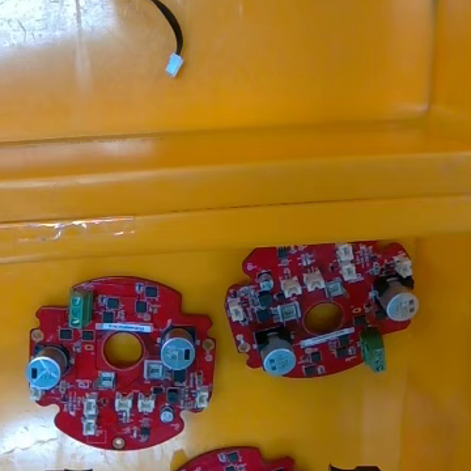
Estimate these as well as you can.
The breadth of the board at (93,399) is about 88 mm.
